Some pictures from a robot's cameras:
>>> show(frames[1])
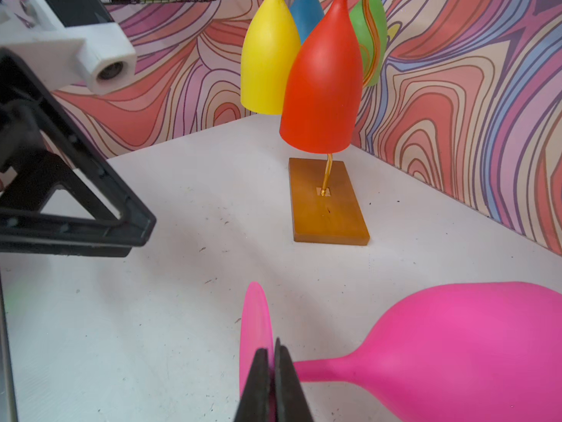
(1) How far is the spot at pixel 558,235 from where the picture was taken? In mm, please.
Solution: 485 millimeters
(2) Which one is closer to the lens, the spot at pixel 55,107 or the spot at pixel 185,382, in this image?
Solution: the spot at pixel 55,107
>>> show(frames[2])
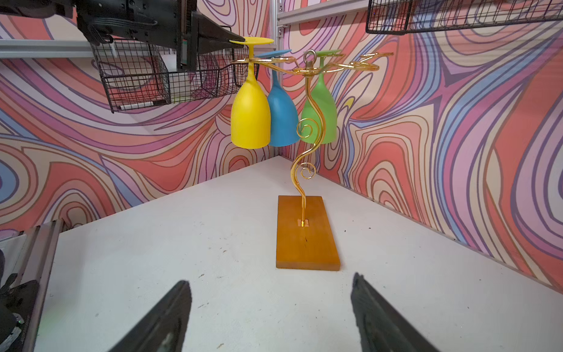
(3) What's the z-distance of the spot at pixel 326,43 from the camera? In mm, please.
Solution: 622 millimeters
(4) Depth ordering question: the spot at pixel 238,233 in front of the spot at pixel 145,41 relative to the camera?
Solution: no
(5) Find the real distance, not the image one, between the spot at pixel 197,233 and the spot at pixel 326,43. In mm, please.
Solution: 619 millimeters
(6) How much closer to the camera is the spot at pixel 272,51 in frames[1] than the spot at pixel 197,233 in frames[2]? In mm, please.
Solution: 170 millimeters
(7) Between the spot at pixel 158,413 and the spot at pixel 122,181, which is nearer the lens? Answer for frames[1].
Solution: the spot at pixel 122,181
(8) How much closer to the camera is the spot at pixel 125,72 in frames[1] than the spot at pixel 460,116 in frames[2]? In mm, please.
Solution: 279 millimeters
